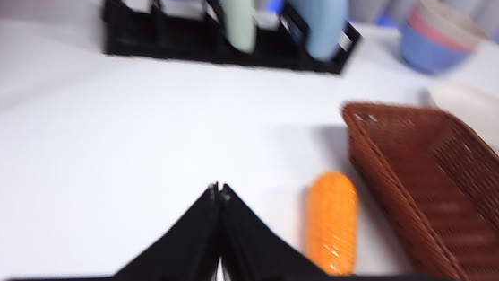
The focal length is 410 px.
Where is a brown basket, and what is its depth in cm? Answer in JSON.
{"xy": [425, 166], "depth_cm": 53.2}
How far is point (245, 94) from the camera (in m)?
0.582
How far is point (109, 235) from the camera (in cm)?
35.2
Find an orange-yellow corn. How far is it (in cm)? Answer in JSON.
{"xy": [332, 196], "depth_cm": 39.8}
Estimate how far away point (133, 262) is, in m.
0.084
